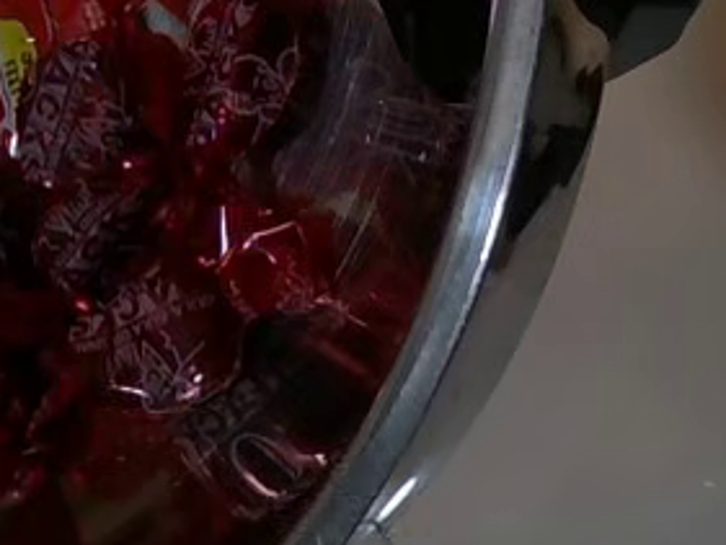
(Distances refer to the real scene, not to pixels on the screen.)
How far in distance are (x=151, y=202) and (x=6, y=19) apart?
3.9 centimetres

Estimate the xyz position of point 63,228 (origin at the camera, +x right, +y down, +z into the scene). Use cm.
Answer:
(-3.8, -0.6, 13.7)

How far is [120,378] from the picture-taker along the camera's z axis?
0.437ft

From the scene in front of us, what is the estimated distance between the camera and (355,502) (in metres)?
0.077

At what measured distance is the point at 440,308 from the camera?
0.237 ft

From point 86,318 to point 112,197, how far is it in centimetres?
1.6

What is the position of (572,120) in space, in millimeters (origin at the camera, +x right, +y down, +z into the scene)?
(15, -11, 74)

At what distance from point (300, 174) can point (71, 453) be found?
0.049 metres

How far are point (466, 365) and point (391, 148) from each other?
0.139 feet

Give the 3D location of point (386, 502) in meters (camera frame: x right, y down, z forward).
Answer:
(0.002, 0.017, 0.078)

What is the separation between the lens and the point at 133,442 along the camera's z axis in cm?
13.4

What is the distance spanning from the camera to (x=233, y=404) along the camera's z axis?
0.408ft

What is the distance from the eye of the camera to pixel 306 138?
0.401ft

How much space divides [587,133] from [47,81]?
8.6 cm

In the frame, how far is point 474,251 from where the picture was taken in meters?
0.070

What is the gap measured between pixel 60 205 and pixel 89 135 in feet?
0.033

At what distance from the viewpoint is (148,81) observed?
13.4 cm

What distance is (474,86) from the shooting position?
0.249 ft
